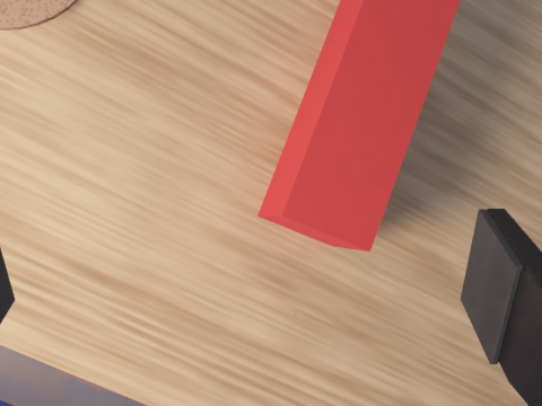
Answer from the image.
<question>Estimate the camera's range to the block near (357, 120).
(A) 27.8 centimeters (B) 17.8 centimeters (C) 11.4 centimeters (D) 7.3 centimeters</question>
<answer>A</answer>
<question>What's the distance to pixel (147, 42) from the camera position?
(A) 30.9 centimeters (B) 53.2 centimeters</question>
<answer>A</answer>
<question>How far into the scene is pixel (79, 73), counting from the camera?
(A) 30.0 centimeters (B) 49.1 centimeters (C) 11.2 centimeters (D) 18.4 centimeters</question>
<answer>A</answer>
